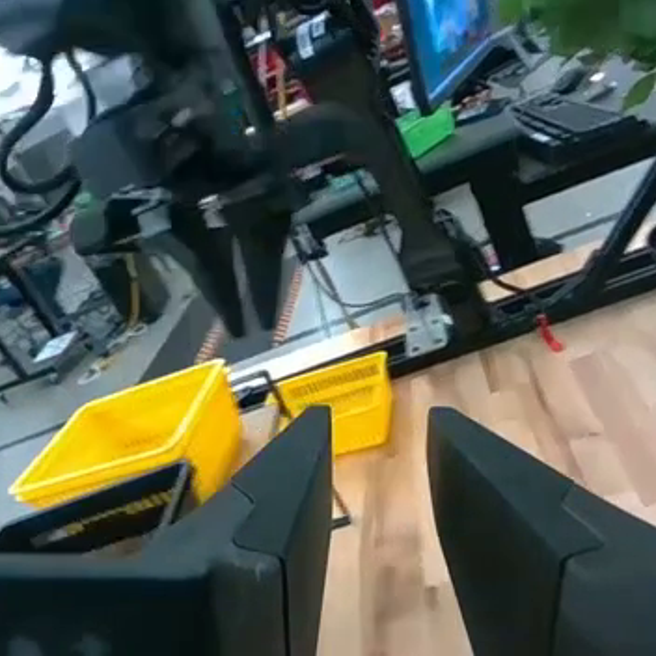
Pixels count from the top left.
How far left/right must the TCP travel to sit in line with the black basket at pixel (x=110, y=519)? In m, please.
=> Left 0.160 meters
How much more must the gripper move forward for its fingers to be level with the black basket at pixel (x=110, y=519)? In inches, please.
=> 9.8 inches
